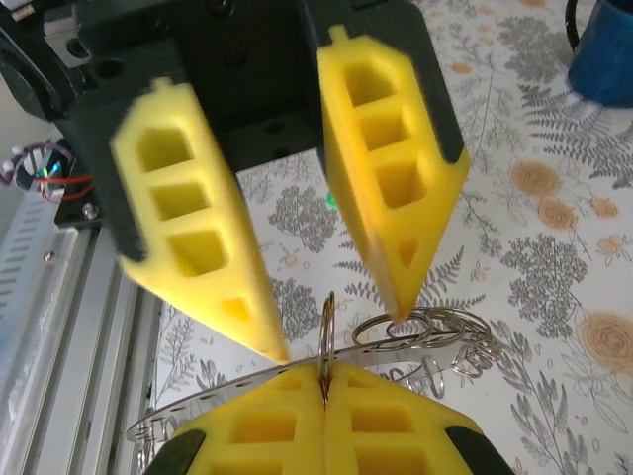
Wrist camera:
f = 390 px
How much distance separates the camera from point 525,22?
19.0 inches
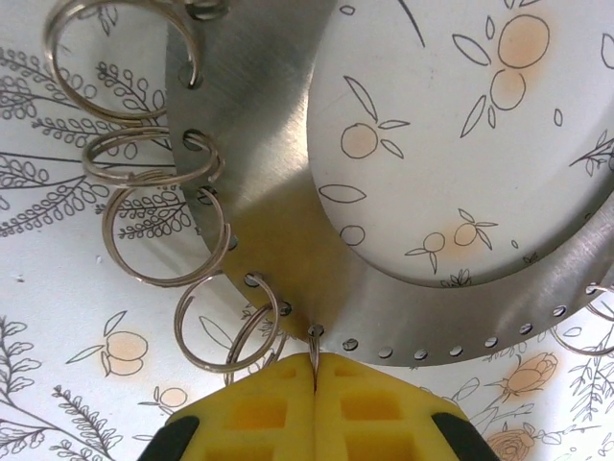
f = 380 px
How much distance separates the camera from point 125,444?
4.0 inches
